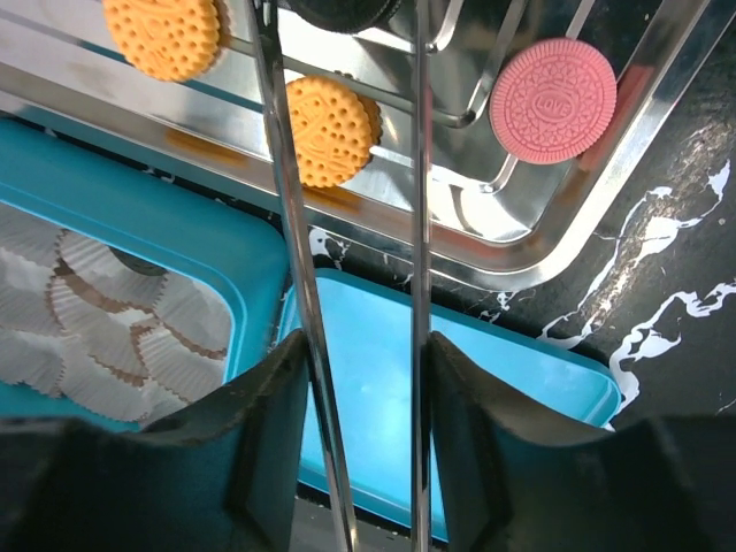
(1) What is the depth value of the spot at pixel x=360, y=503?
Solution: Depth: 0.335 m.
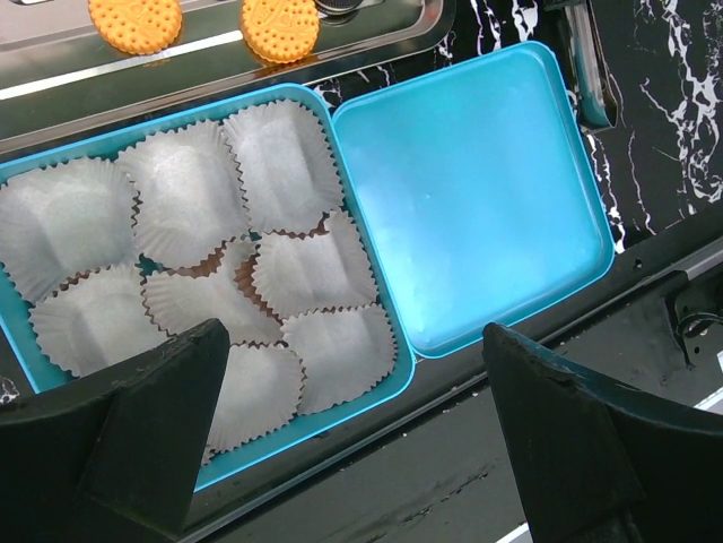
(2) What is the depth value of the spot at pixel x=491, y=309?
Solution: Depth: 0.332 m.
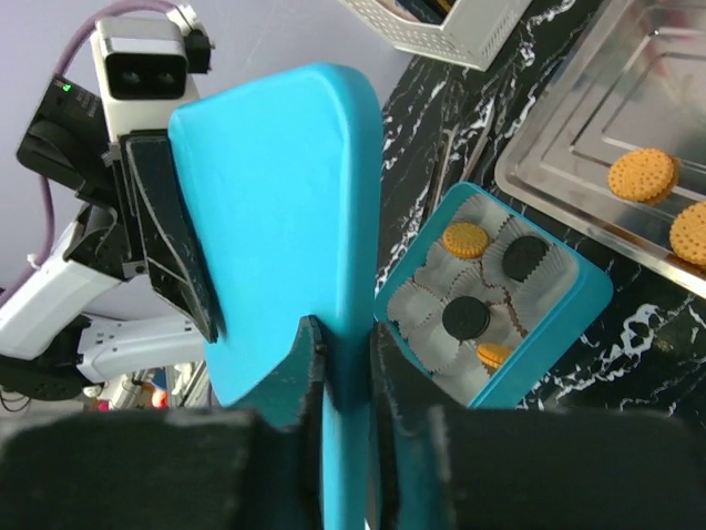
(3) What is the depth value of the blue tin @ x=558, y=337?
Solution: Depth: 0.359 m.
